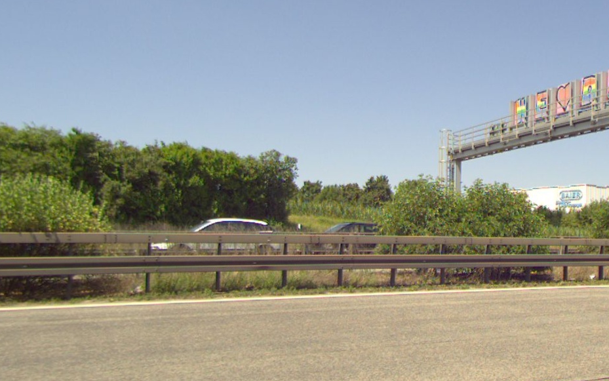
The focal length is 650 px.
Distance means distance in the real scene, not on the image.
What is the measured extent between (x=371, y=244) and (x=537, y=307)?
7.34 meters

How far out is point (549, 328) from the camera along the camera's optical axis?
8537 millimetres

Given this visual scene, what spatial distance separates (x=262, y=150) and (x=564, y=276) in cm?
2422

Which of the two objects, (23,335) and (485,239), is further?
(485,239)

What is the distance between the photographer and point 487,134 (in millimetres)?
37610

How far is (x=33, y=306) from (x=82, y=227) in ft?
8.45

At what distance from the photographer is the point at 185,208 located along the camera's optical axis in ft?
123

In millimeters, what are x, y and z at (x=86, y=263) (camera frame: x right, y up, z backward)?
(-3812, -1297, -12504)

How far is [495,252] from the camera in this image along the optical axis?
15.5 m

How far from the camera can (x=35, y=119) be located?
3571 cm

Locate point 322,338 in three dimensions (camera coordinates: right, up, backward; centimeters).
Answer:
(23, -174, -794)

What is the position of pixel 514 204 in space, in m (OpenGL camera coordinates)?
(5.89, -0.36, -17.45)

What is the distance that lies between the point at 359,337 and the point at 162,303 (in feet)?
15.6

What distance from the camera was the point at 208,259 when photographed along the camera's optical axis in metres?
13.3

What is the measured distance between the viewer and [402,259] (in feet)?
48.3

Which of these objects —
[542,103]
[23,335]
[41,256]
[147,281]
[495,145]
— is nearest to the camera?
[23,335]

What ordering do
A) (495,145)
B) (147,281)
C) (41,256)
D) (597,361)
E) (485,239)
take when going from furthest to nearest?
(495,145) → (485,239) → (147,281) → (41,256) → (597,361)

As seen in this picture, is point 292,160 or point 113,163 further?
point 292,160

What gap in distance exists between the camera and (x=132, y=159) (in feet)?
115

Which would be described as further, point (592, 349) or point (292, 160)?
point (292, 160)

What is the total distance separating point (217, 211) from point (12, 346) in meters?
30.1

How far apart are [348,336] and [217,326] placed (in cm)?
192

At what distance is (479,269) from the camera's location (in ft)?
53.7
